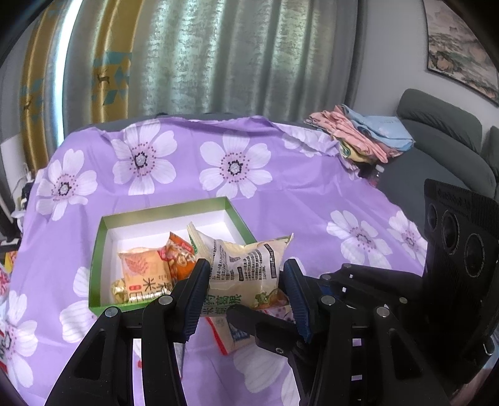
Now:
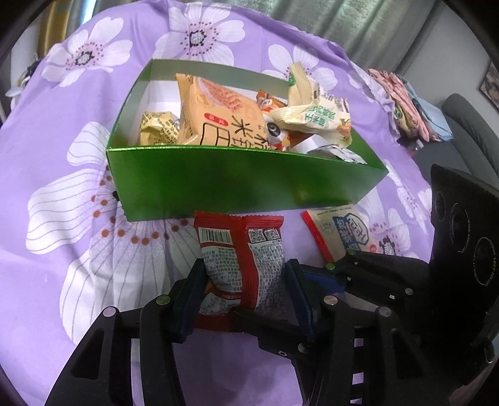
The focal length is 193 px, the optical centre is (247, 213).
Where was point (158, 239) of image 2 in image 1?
hidden
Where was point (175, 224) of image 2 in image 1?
hidden
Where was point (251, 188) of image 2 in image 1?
hidden
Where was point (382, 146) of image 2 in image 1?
[339, 190]
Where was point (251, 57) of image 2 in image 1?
[187, 163]
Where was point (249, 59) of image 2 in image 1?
[186, 166]
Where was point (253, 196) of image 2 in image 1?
hidden
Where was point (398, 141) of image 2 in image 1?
[359, 175]
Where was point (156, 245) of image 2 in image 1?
hidden
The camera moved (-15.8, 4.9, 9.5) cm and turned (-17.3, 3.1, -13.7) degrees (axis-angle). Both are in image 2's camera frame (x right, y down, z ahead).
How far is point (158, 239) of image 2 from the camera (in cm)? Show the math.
Same point in image 1: hidden, so can't triangulate
Estimated depth: about 12.7 cm
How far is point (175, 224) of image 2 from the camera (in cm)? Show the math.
Same point in image 1: hidden, so can't triangulate
Estimated depth: about 13.9 cm
